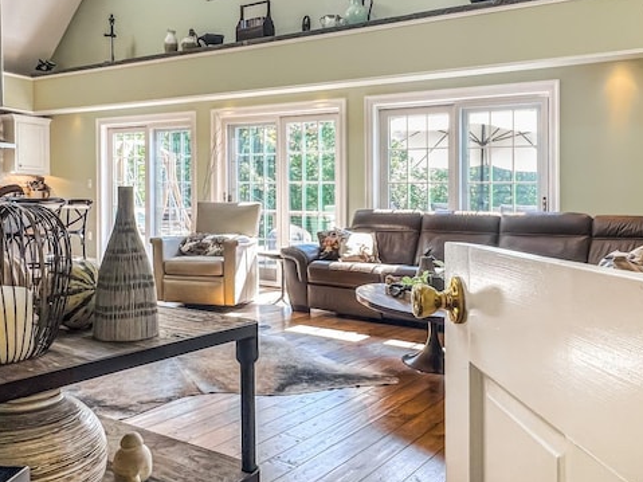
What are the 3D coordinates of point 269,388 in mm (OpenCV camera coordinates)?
(-290, 825, 3337)

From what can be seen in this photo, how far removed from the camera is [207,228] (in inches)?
254

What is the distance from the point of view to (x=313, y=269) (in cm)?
546

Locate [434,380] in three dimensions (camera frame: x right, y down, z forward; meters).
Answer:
(0.66, 0.82, 3.44)

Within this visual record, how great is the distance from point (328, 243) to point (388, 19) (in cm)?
212

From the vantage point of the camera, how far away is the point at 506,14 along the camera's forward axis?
4.85 meters

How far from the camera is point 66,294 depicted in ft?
3.49

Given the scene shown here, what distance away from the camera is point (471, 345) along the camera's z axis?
767mm

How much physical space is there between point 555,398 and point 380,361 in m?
3.41

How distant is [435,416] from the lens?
9.39 feet

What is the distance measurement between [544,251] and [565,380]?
450cm

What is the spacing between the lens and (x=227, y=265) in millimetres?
5674

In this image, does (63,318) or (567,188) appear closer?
(63,318)

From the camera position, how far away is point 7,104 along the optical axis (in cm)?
805

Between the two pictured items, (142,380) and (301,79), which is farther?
(301,79)

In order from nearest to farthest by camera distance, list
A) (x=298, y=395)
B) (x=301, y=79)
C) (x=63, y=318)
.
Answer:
(x=63, y=318) → (x=298, y=395) → (x=301, y=79)

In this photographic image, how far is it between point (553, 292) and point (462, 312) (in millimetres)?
259

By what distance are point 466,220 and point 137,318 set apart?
14.6ft

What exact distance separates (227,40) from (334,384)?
5.17 meters

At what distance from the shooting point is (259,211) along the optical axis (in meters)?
6.35

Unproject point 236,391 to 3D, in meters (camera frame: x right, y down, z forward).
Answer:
(-0.46, 0.82, 3.27)

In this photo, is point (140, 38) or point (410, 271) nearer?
point (410, 271)

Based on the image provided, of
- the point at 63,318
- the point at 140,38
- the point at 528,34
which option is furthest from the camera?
the point at 140,38
